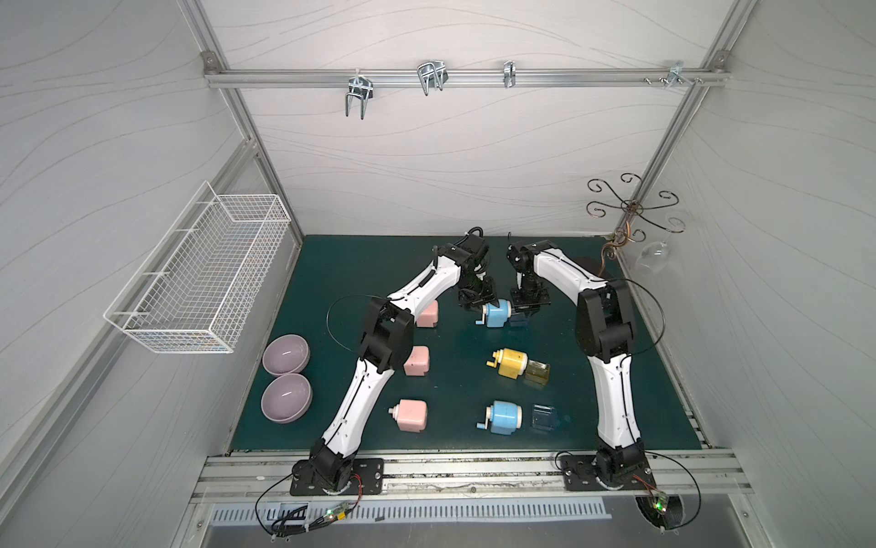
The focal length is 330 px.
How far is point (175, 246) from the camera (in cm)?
66.3
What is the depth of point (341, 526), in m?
0.692
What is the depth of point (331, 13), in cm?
74.7
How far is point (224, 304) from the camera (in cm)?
58.1
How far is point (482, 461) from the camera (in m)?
0.783
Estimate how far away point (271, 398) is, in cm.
82.8
